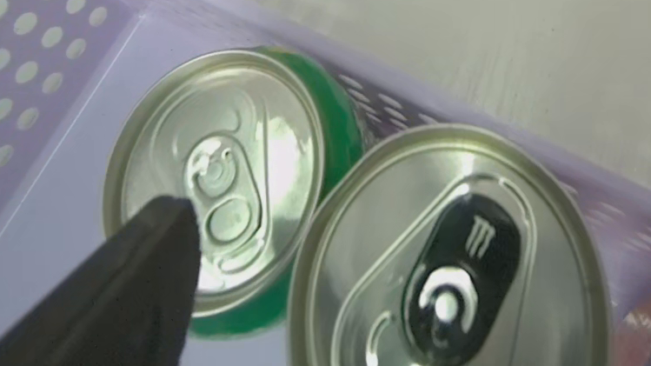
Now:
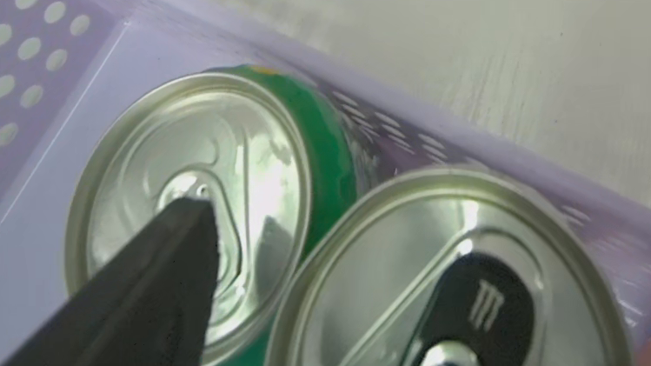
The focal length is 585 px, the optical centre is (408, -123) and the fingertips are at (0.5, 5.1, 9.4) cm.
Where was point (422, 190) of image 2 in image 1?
[424, 144]
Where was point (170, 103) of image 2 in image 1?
[198, 76]
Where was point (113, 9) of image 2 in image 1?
[129, 2]
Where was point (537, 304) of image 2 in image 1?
[524, 238]
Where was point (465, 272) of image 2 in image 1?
[461, 210]
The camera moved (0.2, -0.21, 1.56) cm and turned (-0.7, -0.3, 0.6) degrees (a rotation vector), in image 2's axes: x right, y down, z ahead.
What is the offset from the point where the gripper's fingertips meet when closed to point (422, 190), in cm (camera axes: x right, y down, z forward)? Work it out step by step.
Same point in image 1: (424, 144)
Lens distortion: small
Corrected for the turn = (424, 144) rotated by (0.7, 0.3, -0.6) degrees = (430, 135)
Disparity in y = 135 - 190 = -55 px
Pixels from centre = 135 - (-123) = 258 px
Depth = (focal length · move down - pixels from centre · move ahead) / disparity = (585 · (-0.21) - 258 · 1.56) / (-55) = (-122.85 - 402.48) / (-55) = -525.33 / (-55) = 9.6 cm
Right of the camera ≈ 0.2 cm
Down from the camera ≈ 4.8 cm
Offset = (right, down, depth) - fingertips = (0.2, 4.8, 9.6) - (0.5, 5.1, 9.4) = (-0.3, -0.3, 0.2) cm
Would closing now pinch that exact spot? yes
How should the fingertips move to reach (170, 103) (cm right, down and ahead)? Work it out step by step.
Same point in image 1: (198, 76)
Lens distortion: small
Corrected for the turn = (198, 76) rotated by (0.7, 0.3, -0.6) degrees = (204, 70)
Disparity in x = 204 - 170 = 34 px
Pixels from centre = 204 - 408 = -204 px
Depth = (focal length · move right - pixels from centre · move ahead) / disparity = (585 · 0.2 - (-204) · 1.56) / 34 = (117 - (-318.24)) / 34 = 435.24 / 34 = 12.8 cm
Right of the camera ≈ -5.2 cm
Down from the camera ≈ 4.6 cm
Offset = (right, down, depth) - fingertips = (-5.2, 4.6, 12.8) - (0.5, 5.1, 9.4) = (-5.7, -0.5, 3.4) cm
Would closing now pinch that exact spot? no
